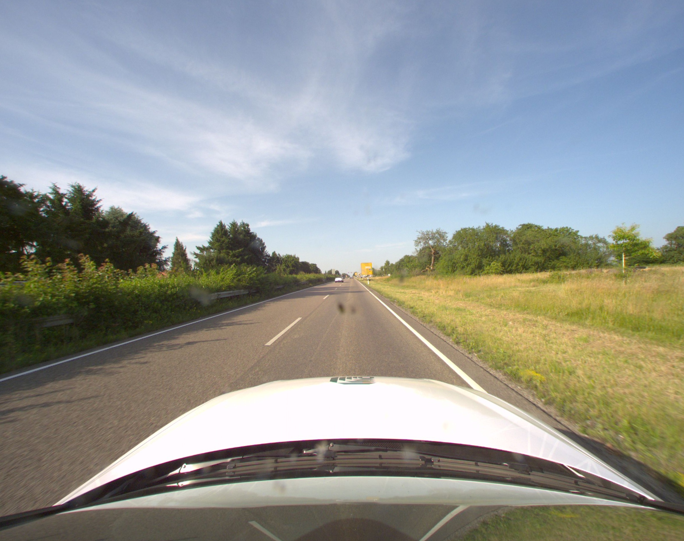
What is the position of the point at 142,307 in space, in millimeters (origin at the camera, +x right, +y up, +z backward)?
(-6236, -1132, -8600)

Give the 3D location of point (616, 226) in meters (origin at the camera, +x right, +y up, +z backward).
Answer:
(16.55, 2.62, -15.89)

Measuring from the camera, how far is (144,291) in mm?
8828

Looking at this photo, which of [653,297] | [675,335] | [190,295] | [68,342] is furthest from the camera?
[190,295]

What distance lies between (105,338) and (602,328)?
12.4m

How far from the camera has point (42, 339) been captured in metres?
5.91

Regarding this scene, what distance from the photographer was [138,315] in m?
8.28

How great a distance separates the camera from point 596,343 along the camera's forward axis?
19.1 ft

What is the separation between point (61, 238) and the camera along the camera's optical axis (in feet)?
83.5

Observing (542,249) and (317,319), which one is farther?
(542,249)

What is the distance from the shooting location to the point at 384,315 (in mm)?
9940

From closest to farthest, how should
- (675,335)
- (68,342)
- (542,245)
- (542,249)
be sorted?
(675,335) → (68,342) → (542,245) → (542,249)

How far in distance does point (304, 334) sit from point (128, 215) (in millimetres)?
42965

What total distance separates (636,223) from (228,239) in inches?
2457

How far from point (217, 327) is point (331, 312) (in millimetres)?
4501

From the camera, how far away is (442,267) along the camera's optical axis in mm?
44670

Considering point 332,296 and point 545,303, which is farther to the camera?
point 332,296

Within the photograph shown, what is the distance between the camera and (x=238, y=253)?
195 feet

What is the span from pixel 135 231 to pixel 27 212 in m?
14.0

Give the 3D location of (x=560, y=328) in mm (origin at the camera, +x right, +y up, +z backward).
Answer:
(5970, -1562, -7205)

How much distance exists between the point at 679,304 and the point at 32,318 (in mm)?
16042

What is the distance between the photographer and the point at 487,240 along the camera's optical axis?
3981cm

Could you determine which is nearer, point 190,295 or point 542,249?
point 190,295
